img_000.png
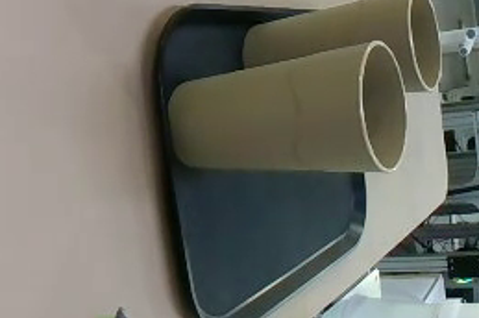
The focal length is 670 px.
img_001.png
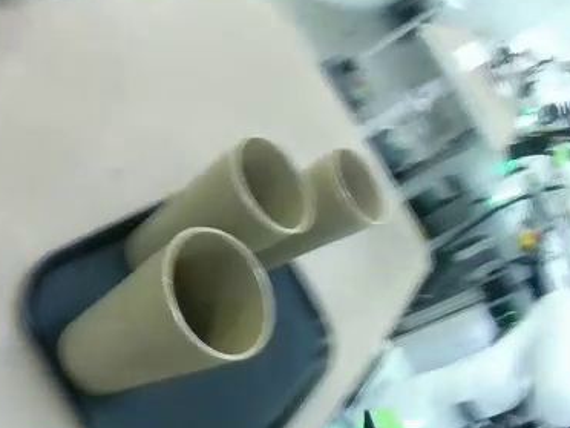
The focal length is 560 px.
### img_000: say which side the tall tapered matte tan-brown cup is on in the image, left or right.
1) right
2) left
1)

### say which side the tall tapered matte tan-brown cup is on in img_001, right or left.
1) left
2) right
1)

